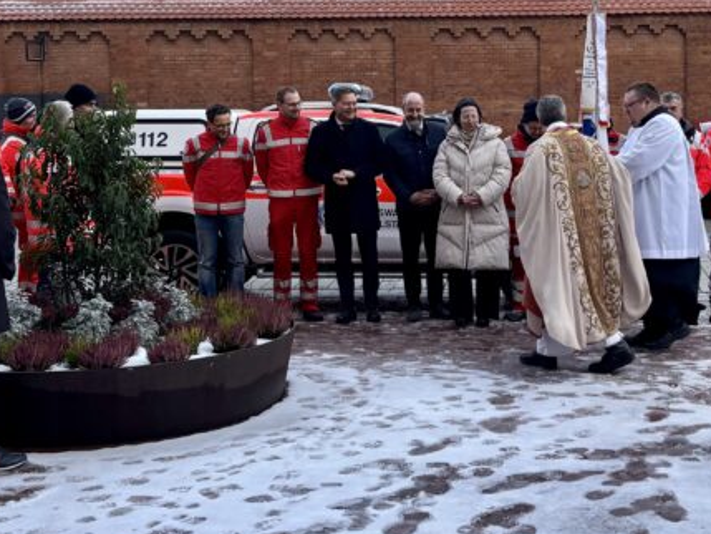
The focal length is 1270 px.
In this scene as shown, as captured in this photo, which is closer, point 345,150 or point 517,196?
point 517,196

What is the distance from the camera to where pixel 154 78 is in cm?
2477

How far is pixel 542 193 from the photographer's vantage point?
8625 mm

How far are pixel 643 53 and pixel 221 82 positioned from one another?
8102 mm

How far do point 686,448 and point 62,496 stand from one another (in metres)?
3.04

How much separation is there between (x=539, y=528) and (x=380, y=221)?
601cm

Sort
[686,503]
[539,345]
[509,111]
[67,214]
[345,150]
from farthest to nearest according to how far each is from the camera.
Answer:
[509,111] > [345,150] > [539,345] > [67,214] > [686,503]

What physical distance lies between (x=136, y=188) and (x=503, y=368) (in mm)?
2841

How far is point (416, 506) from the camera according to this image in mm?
5685

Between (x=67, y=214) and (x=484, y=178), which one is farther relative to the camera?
(x=484, y=178)

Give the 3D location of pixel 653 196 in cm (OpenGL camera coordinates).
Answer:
(219, 51, -921)

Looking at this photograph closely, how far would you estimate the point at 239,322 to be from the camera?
24.6 ft

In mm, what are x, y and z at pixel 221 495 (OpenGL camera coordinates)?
(-597, -1018, -5969)

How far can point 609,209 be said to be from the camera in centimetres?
862

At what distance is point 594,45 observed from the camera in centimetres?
1040

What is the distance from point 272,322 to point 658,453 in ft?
8.10

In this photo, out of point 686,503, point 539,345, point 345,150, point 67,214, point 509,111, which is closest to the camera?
point 686,503

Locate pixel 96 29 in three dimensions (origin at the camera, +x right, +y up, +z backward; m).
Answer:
(-4.97, 4.59, -24.68)

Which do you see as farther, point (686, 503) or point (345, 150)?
point (345, 150)

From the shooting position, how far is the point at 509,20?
933 inches

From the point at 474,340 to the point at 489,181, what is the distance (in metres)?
1.22

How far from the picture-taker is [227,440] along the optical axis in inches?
276

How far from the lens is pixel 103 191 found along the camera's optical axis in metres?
7.27
